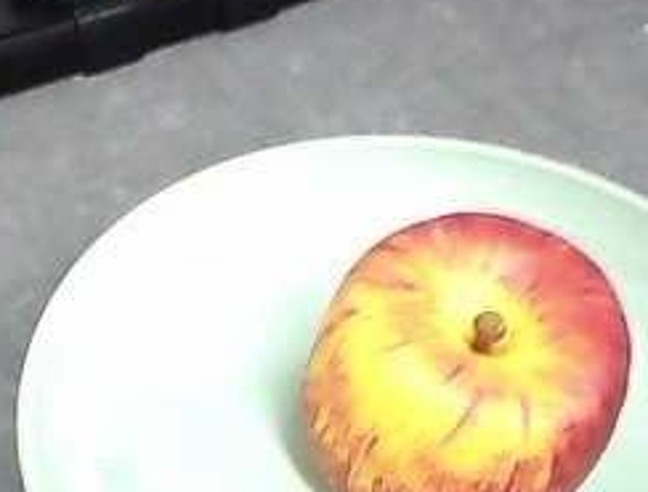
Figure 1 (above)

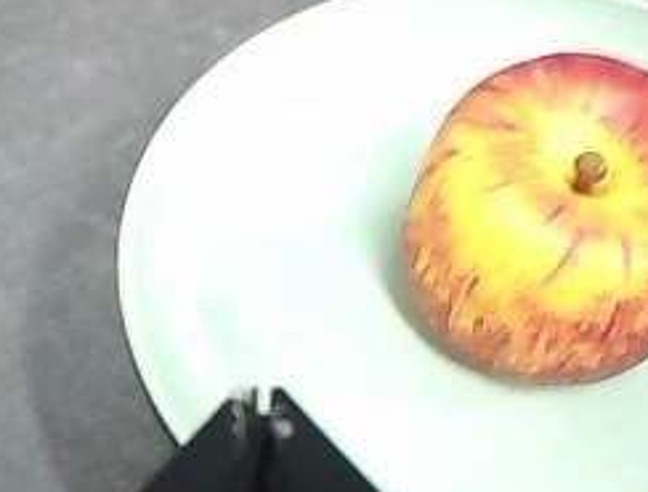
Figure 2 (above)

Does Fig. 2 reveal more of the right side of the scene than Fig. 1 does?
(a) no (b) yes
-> a
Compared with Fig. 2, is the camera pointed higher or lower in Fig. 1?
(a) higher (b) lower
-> a
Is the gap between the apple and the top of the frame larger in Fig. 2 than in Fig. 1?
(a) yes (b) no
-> b
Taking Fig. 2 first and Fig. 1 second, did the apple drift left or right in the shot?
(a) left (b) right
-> a
